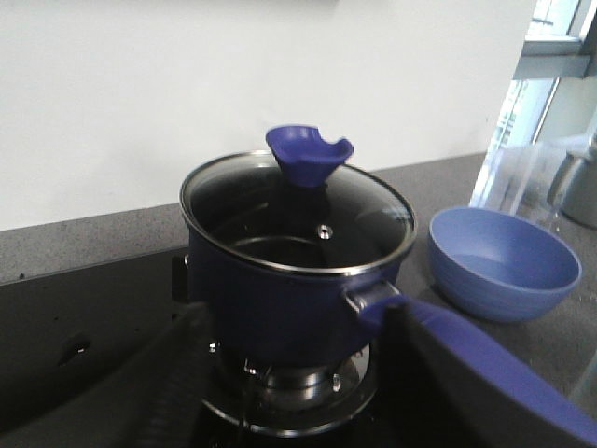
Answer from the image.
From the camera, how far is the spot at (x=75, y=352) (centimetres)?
Around 37.5 cm.
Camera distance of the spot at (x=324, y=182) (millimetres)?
It's roughly 345 mm from the lens.
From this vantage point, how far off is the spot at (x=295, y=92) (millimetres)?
Around 601 mm.
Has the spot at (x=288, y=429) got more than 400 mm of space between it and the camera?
no
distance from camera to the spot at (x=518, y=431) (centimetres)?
Roughly 6.7 cm from the viewpoint.
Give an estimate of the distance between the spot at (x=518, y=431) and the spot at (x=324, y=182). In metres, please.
Looks like 0.283 m.
